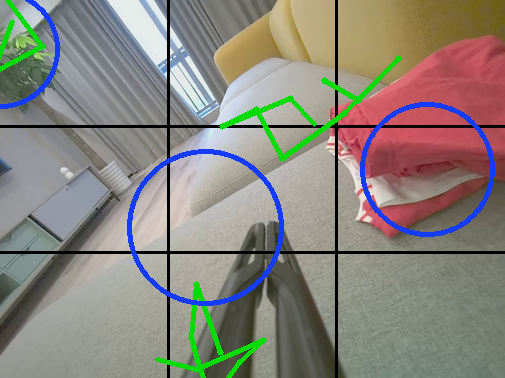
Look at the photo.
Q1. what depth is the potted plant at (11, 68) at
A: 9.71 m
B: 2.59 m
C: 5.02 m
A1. B: 2.59 m

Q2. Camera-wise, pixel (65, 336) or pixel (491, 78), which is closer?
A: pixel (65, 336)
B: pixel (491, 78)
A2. B: pixel (491, 78)

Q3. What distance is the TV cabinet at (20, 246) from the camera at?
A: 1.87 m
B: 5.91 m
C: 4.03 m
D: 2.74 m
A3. A: 1.87 m

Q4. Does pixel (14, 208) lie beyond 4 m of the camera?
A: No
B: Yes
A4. A: No

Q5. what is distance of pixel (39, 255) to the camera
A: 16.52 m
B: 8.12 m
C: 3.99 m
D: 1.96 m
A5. D: 1.96 m

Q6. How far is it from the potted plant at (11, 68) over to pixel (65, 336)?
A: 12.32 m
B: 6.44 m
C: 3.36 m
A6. C: 3.36 m

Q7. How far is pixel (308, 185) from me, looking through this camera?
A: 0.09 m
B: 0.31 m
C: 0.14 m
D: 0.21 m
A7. B: 0.31 m

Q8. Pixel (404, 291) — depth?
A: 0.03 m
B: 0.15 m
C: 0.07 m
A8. B: 0.15 m

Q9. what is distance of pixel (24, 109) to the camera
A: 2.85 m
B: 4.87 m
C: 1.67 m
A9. A: 2.85 m

